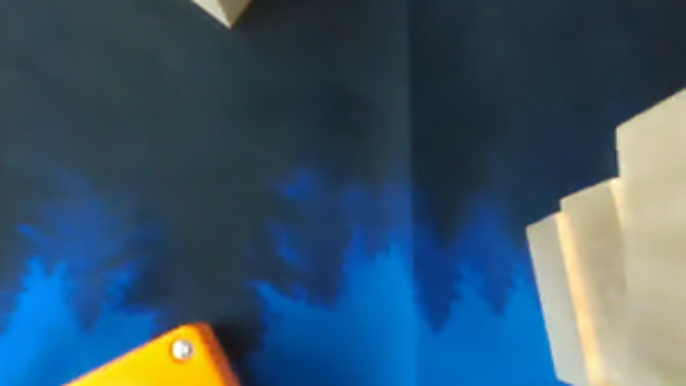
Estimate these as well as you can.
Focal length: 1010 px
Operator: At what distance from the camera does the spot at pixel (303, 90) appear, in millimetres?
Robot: About 387 millimetres
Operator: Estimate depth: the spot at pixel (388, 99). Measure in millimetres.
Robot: About 386 millimetres
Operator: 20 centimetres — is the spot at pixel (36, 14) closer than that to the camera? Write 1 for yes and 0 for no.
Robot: 0
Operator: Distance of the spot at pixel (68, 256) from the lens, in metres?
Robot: About 0.381 metres
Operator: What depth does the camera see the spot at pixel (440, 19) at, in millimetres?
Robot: About 389 millimetres
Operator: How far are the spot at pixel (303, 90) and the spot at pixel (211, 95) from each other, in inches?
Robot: About 1.4 inches
